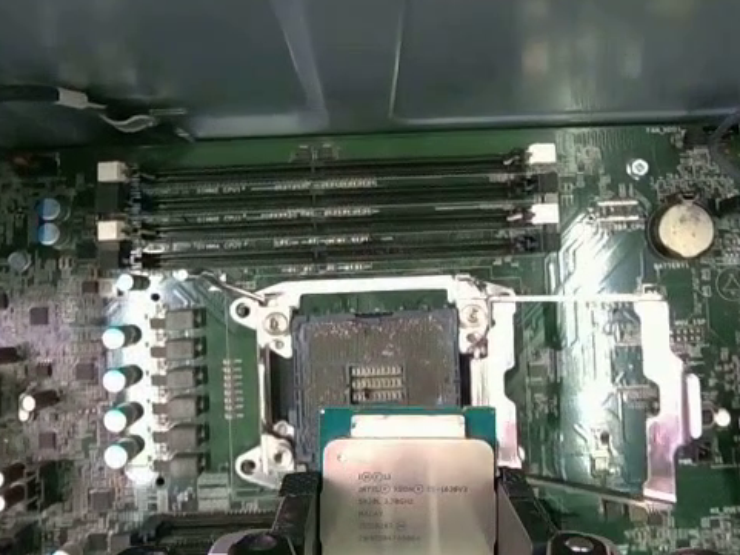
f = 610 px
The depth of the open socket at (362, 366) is 8.6 in.
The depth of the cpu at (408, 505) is 5.9 in.
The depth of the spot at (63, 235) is 8.7 in.
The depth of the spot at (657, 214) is 8.6 in.
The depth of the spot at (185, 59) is 6.0 in.
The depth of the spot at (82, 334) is 8.7 in.
